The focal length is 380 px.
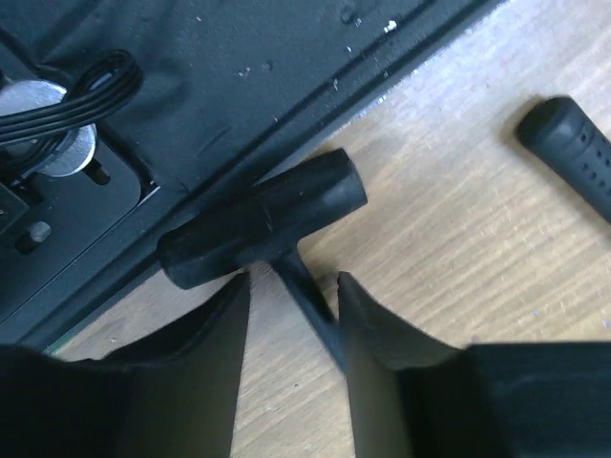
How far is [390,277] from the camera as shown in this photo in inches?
6.03

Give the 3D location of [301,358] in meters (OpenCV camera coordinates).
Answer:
(-0.003, 0.057, 0.166)

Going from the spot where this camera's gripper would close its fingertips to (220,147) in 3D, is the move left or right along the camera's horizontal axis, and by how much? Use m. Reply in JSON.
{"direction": "left", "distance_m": 0.023}

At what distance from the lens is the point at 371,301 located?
0.11 meters

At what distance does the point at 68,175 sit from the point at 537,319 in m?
0.20

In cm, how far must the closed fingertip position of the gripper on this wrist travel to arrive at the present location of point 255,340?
3.4

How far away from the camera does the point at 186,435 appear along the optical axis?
0.229 feet

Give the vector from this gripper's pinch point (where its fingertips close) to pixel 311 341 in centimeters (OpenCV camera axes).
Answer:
(0.8, 2.8, 1.4)

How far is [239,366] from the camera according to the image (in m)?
0.12

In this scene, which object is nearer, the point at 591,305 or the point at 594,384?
the point at 594,384

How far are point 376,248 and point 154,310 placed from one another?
92 millimetres

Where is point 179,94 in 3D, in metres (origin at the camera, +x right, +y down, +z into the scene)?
(-0.040, -0.043, 0.117)

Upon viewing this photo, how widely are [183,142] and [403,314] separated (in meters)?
0.11

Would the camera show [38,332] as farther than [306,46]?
Yes

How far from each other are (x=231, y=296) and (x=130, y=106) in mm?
68

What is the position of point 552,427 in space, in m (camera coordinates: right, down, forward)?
(0.020, 0.016, 0.030)

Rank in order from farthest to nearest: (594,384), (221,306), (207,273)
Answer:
(207,273) → (221,306) → (594,384)

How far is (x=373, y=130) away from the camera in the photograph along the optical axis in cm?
12.9

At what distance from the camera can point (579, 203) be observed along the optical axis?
0.480 feet

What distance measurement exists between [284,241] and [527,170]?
0.10 m

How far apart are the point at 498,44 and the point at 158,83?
0.11 meters

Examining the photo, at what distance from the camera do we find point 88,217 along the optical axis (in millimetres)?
131

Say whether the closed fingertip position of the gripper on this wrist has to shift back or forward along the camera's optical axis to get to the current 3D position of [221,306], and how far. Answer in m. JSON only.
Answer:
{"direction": "back", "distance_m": 0.044}

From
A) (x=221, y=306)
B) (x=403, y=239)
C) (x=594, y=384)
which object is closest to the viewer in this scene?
(x=594, y=384)

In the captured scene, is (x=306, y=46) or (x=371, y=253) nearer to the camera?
(x=306, y=46)

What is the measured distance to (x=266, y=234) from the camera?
122 millimetres

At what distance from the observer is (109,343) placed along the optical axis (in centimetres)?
15.4
